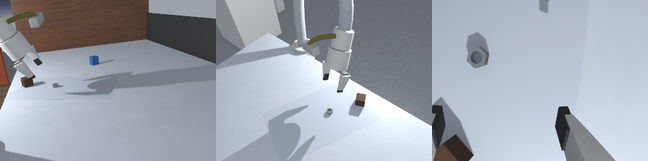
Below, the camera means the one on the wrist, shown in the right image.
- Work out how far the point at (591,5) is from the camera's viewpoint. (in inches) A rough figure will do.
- 8 in.
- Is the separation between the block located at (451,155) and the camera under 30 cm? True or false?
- True.
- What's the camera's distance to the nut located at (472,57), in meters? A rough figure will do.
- 0.22 m.
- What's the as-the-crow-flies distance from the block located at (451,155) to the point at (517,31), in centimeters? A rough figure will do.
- 14 cm.
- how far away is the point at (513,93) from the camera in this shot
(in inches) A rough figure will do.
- 9 in.
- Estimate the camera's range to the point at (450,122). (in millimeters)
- 231 mm.
